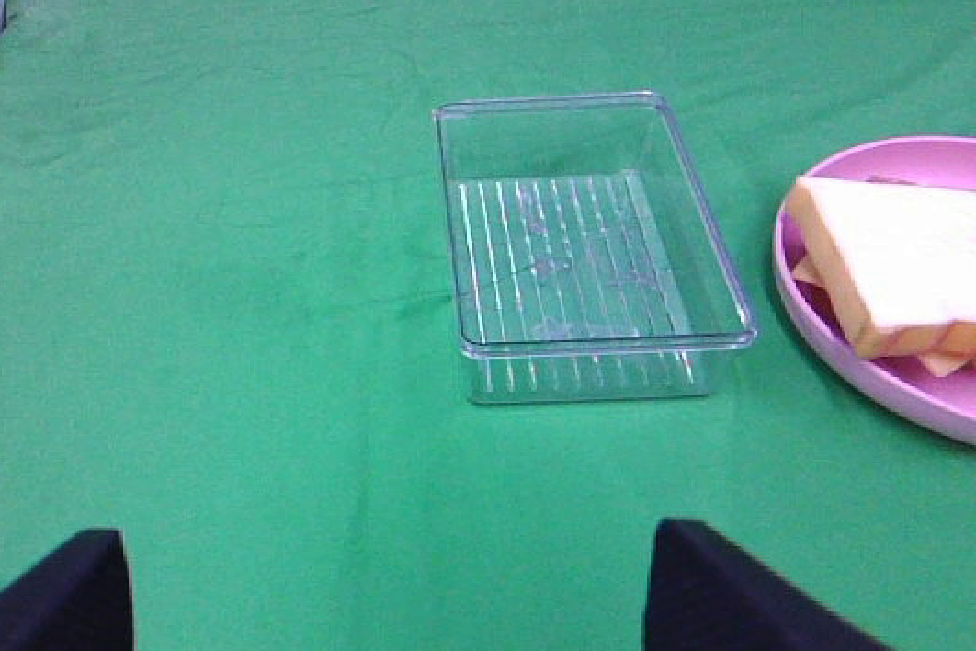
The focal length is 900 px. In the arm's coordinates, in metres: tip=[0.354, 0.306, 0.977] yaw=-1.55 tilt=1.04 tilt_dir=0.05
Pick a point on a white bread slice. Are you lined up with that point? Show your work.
White bread slice: at (892, 247)
Where the gripper would land if lowered vertically: below the image
Offset right in the image ≈ 0.238 m
Offset up in the image ≈ 0.258 m
Image right, in the arm's axes = (cos(yaw), sin(yaw)) = (cos(-1.55), sin(-1.55)) = (0.021, -1.000)
Image up, in the arm's axes = (-sin(yaw), cos(yaw)) = (1.000, 0.021)
Move = offset right × image right + offset up × image up = 0.238 × (0.021, -1.000) + 0.258 × (1.000, 0.021) = (0.263, -0.233) m
New position = tip + move = (0.354, 0.306) + (0.263, -0.233) = (0.617, 0.073) m
Length of the move = √(0.263² + (-0.233)²) = 0.351 m
Lined up (within 0.02 m)? 0.351 ≥ 0.02, so no
